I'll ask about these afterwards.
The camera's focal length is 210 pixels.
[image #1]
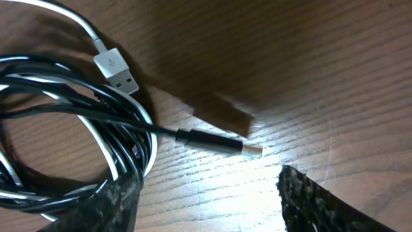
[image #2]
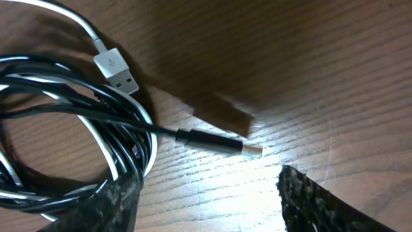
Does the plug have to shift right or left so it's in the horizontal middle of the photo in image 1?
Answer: right
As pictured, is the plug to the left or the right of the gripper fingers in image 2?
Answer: left
